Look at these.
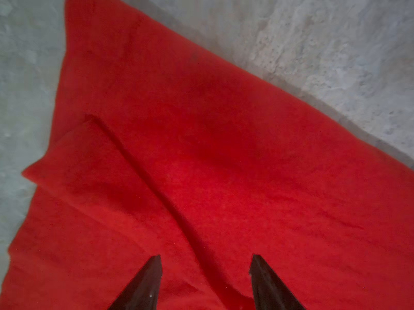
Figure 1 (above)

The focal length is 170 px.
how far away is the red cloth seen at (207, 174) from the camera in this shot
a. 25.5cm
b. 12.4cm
b
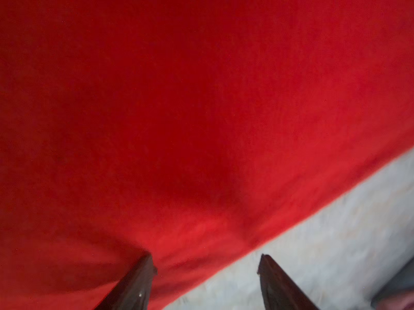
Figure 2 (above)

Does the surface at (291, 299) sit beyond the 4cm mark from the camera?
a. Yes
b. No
a
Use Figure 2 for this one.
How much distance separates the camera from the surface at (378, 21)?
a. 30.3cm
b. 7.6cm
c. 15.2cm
b
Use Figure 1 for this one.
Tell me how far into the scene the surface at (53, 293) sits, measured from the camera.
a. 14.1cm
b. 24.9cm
a
